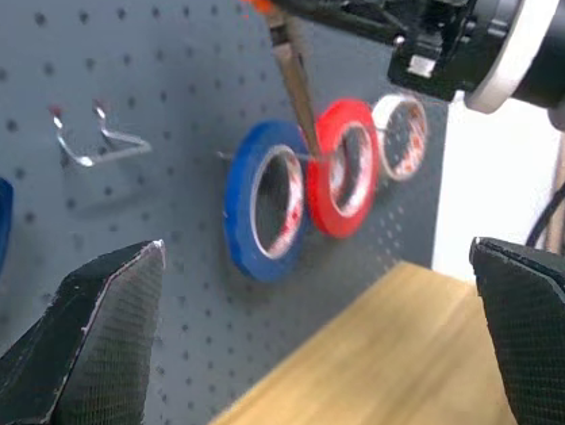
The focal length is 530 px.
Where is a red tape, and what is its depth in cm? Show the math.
Pixel: (346, 115)
Opposite edges: (329, 234), (357, 100)
Span in the image = sqrt((357 - 329)^2 + (234 - 100)^2) = 137 px
Physical span ≈ 11.7 cm
Depth = focal length * physical span / span in the image = 530 * 11.7 / 137 = 45.3 cm
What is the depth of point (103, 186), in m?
0.31
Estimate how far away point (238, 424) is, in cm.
44.2
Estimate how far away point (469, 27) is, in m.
0.19
